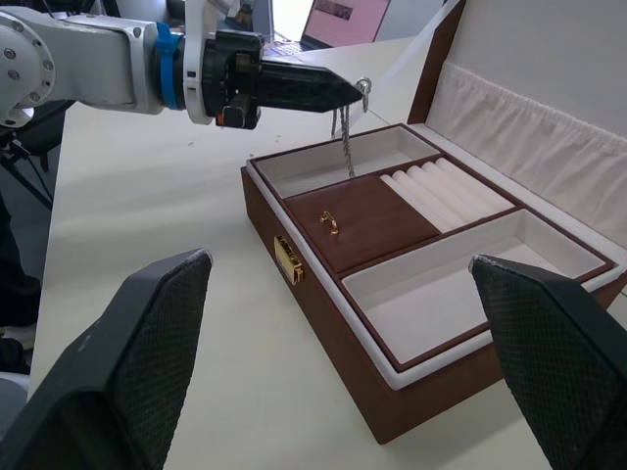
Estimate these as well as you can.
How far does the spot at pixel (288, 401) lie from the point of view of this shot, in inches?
About 8.7 inches.
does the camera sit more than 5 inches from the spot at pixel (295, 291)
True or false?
True.
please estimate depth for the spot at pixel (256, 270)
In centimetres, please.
About 30.1 centimetres.
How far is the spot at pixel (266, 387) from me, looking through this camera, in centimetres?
About 22.7 centimetres.
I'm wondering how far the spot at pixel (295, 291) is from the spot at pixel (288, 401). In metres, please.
About 0.075 metres.
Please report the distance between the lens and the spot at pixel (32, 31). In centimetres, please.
About 23.4 centimetres.
